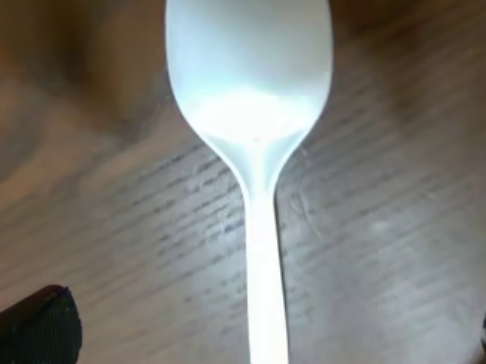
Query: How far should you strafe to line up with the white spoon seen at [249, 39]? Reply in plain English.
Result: The lateral move that lines the hand up with the white spoon seen at [249, 39] is 0.005 m to the left.
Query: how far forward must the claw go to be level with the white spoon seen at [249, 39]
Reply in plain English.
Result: The forward distance from the fingertips along the gripper's axis to the white spoon seen at [249, 39] is 0.036 m.
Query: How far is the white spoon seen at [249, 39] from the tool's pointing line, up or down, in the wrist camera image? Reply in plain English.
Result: To line the gripper up with the white spoon seen at [249, 39] in its own frame, it must move 0.048 m up.
